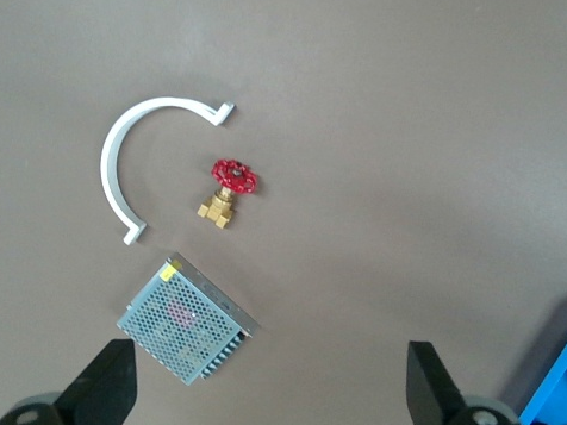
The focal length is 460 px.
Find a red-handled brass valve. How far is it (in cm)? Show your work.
Pixel: (234, 177)
Endpoints: (209, 218), (242, 165)
Span in the image = √((242 - 209)² + (218 - 165)²) = 62 px
Actual span ≈ 7.1 cm
Depth = focal length × actual span / span in the image = 460 × 7.1 / 62 = 52.7 cm
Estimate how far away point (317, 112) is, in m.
0.516
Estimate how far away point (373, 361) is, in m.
0.552
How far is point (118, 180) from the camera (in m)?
0.541
